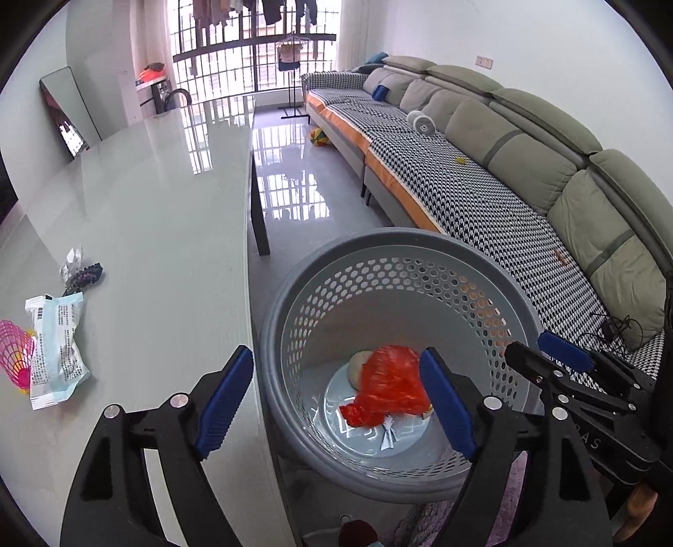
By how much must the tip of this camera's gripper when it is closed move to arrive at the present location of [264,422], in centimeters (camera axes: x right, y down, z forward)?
(-4.2, 4.8, 0.1)

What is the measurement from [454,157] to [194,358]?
128.7cm

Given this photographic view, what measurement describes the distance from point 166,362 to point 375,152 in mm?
1152

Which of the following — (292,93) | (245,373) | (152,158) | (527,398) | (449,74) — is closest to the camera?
(245,373)

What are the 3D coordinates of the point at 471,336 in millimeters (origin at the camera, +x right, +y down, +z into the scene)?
(168, 69, 288)

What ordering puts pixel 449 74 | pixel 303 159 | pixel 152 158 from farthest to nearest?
1. pixel 303 159
2. pixel 449 74
3. pixel 152 158

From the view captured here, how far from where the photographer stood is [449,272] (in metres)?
0.28

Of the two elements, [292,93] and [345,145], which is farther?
[292,93]

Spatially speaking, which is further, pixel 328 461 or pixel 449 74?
pixel 449 74

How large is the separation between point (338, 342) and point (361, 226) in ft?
3.51

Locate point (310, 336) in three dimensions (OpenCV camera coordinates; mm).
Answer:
(-30, 63, 289)

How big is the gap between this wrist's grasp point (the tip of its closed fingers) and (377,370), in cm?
24.4

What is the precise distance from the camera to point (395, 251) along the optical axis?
0.28 meters

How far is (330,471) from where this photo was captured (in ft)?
0.42

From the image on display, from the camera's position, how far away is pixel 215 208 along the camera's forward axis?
250mm

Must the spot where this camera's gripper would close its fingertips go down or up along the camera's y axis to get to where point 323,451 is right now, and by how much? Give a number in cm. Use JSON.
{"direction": "down", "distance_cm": 7.1}

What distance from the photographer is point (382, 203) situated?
121.8cm

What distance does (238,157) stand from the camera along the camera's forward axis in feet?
1.07

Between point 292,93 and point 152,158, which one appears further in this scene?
point 292,93

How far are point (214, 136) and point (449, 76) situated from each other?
1747 mm

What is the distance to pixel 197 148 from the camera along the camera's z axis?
360 mm

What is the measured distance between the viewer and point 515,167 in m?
0.89

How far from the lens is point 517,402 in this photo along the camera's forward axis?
174 millimetres

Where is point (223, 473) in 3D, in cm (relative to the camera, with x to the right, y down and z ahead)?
(-6.6, 11.0, 10.8)

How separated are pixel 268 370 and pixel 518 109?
1573 mm

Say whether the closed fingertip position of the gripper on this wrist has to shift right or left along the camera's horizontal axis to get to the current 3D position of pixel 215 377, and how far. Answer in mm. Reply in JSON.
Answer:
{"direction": "left", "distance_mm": 45}

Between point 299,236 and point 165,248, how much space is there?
43.15 inches
